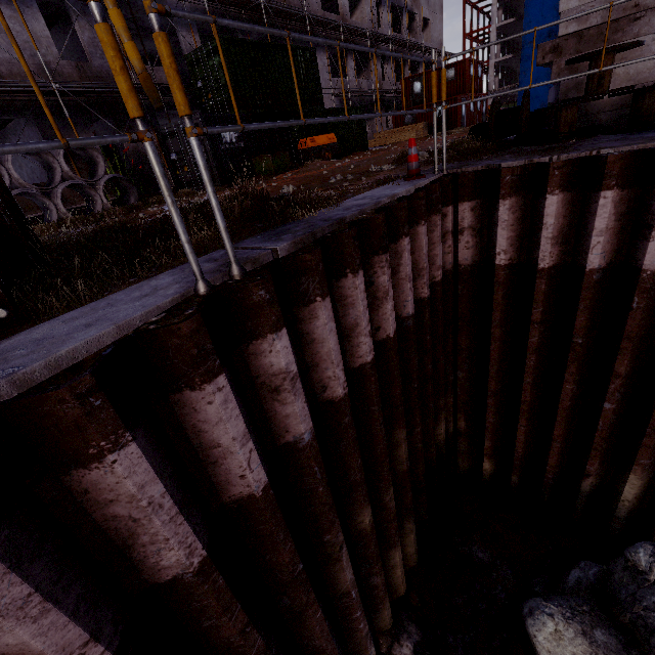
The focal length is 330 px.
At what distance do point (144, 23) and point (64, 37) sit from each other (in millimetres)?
3998

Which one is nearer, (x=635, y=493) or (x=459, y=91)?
(x=635, y=493)

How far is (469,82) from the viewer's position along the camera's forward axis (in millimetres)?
28297

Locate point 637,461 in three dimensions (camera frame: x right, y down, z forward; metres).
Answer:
(4.50, 1.94, 4.76)

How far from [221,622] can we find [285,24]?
28.7 metres

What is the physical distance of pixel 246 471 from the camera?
1.98 metres

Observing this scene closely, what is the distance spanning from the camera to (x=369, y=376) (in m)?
3.16

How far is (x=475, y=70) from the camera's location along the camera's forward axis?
29.2 m

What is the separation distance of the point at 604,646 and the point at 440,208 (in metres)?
5.50

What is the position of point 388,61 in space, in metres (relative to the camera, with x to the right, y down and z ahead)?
(5.98, -26.08, 32.16)

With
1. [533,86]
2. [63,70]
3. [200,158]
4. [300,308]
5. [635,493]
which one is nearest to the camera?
[200,158]

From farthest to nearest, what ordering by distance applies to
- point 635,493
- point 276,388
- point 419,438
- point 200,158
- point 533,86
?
point 635,493
point 419,438
point 533,86
point 276,388
point 200,158

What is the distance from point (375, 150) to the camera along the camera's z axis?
20641 millimetres

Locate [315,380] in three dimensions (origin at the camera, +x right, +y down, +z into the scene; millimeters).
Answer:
(-94, 423, 2627)

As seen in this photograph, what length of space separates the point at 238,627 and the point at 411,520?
3.53 metres

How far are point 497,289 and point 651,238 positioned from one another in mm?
1620

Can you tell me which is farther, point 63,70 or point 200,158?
point 63,70

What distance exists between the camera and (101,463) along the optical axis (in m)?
1.33

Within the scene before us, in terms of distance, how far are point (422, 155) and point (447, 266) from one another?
9.90 ft

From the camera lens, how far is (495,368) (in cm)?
532

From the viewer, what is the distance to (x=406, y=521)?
194 inches

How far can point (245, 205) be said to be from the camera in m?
4.02

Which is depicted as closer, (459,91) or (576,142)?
(576,142)
